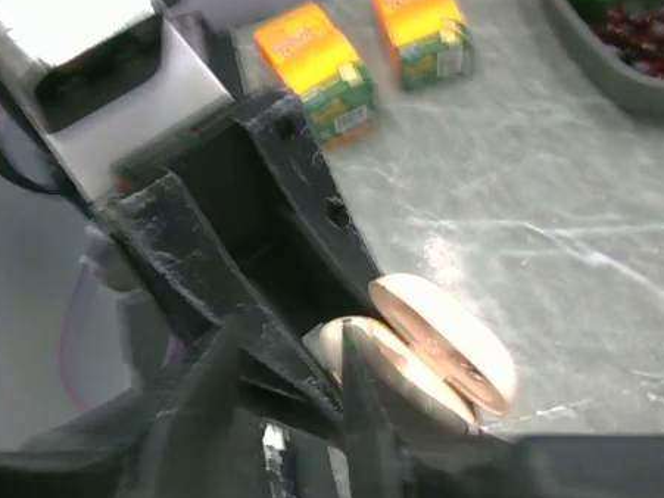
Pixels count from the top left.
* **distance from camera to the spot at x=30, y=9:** 13.6 cm
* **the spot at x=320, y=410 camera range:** 18.3 cm
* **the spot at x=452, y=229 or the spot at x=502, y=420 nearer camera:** The spot at x=502, y=420
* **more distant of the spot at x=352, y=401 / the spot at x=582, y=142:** The spot at x=582, y=142
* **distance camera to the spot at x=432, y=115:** 59.2 cm
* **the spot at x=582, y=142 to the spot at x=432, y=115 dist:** 14.3 cm
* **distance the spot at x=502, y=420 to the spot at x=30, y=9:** 42.9 cm
